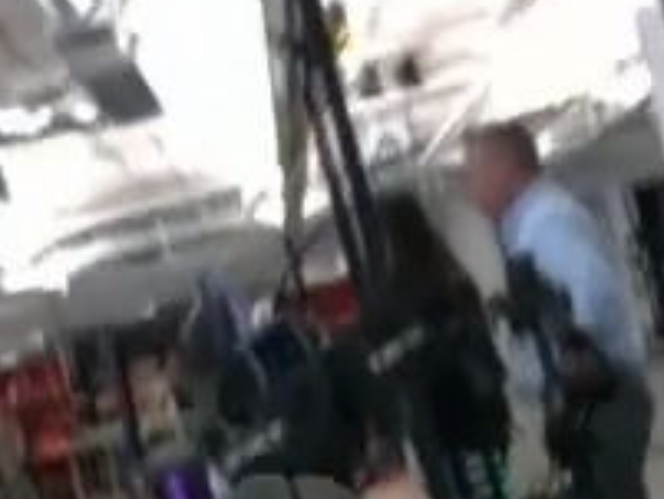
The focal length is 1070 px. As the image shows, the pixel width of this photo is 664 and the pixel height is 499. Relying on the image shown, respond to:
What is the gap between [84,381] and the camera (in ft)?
17.813

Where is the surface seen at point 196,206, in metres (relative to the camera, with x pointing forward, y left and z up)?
(5.591, 0.722, 0.218)

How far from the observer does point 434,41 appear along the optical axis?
563.7 centimetres

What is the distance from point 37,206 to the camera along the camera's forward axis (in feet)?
18.061

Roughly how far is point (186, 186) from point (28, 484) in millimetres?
1751

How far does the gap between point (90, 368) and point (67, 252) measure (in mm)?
616

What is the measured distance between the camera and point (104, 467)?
536.8cm

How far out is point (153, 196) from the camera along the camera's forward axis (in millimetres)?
5566

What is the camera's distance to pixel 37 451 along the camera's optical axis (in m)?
5.353

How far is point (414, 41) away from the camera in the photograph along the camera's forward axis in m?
5.632

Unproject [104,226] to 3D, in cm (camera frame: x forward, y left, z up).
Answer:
(553.2, 120.2, 11.8)

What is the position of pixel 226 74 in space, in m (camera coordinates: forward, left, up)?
(5.383, 0.543, 0.860)

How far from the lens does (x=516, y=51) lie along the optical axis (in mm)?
5640

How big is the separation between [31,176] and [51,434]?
53.11 inches

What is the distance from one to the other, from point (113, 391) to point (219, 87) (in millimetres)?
1647

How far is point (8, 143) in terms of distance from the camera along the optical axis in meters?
5.512
